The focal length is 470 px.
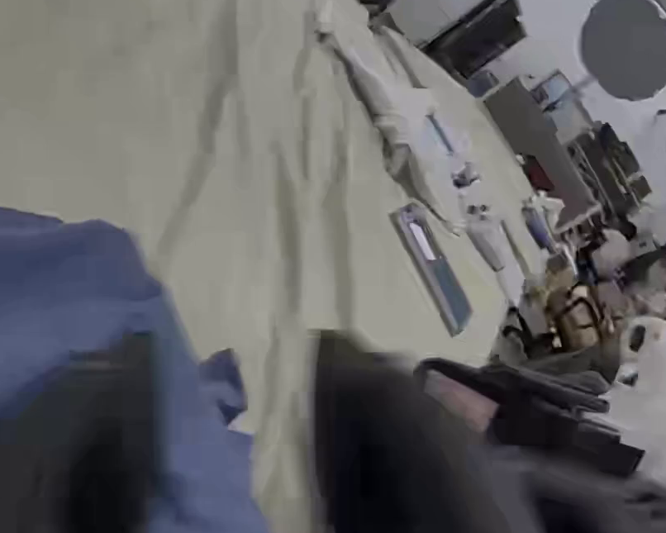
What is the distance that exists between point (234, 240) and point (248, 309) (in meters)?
0.04

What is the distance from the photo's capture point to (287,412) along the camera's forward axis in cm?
27.9

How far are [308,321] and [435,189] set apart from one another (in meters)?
0.34

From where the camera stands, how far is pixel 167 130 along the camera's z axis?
27.6 cm

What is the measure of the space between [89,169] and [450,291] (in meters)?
0.43

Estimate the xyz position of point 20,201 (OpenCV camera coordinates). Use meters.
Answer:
(-0.138, -0.022, 0.177)

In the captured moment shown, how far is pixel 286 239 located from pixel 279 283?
0.04m

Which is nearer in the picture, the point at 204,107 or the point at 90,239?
the point at 90,239

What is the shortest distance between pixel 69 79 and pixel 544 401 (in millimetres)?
305

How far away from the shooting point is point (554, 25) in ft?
22.51

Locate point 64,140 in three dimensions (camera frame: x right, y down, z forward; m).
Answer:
(-0.137, -0.059, 0.206)

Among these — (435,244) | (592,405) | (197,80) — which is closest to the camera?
(592,405)

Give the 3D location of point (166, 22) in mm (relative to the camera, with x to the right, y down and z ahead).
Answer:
(-128, -189, 315)

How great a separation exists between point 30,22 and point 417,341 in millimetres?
405

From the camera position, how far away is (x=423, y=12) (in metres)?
4.13

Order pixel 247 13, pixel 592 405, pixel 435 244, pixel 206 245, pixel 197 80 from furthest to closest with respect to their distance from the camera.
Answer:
pixel 435 244 > pixel 247 13 > pixel 197 80 > pixel 206 245 > pixel 592 405

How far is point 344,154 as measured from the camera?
0.47 meters

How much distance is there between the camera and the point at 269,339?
0.943 ft

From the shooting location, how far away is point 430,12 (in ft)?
13.54

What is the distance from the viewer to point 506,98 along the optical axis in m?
3.47

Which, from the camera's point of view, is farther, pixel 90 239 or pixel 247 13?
pixel 247 13

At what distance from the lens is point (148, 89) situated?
0.27 m

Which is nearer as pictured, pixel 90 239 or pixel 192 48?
pixel 90 239
